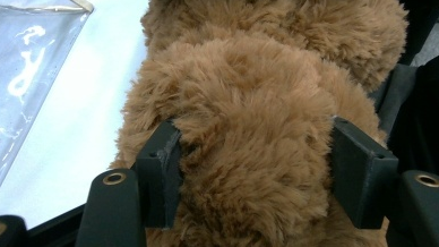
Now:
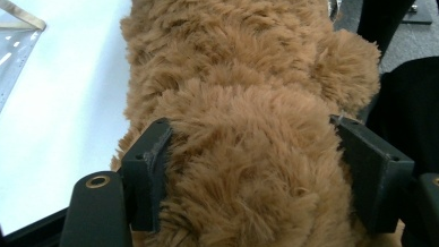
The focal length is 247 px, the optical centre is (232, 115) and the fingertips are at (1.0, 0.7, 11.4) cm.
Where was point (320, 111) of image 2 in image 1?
[363, 55]
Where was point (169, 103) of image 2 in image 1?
[220, 55]
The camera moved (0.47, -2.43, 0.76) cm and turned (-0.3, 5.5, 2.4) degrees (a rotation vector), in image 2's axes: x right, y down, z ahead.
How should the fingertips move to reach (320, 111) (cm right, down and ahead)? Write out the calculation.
Same point in image 1: (363, 55)
Lens distortion: small
With the camera's turn undone = (363, 55) rotated by (0.3, -5.5, -2.4) degrees = (332, 52)
Shift in y = 52 - 111 = -59 px
Pixels from centre = 52 - 115 = -63 px
Depth = (focal length * move down - pixels from centre * move ahead) / shift = (247 * (-2.43) - (-63) * 0.76) / (-59) = (-600.21 - (-47.88)) / (-59) = -552.33 / (-59) = 9.4 cm
Right of the camera = (x - centre x) * depth / focal length = (320 - 232) * 9.4 / 247 = 3.3 cm
Down from the camera = (y - centre y) * depth / focal length = (111 - 115) * 9.4 / 247 = -0.2 cm
From the fingertips = (right, down, depth) - fingertips = (3.3, -0.2, 9.4) - (1.0, 0.7, 11.4) = (2.3, -0.9, -2.0) cm
Between the fingers? maybe
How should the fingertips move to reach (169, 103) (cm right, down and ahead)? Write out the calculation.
Same point in image 1: (220, 55)
Lens distortion: small
With the camera's turn undone = (220, 55) rotated by (0.3, -5.5, -2.4) degrees = (193, 54)
Shift in y = 54 - 103 = -49 px
Pixels from centre = 54 - 115 = -61 px
Depth = (focal length * move down - pixels from centre * move ahead) / shift = (247 * (-2.43) - (-61) * 0.76) / (-49) = (-600.21 - (-46.36)) / (-49) = -553.85 / (-49) = 11.3 cm
Right of the camera = (x - centre x) * depth / focal length = (169 - 232) * 11.3 / 247 = -2.9 cm
Down from the camera = (y - centre y) * depth / focal length = (103 - 115) * 11.3 / 247 = -0.5 cm
From the fingertips = (right, down, depth) - fingertips = (-2.9, -0.5, 11.3) - (1.0, 0.7, 11.4) = (-3.9, -1.2, -0.1) cm
Between the fingers? maybe
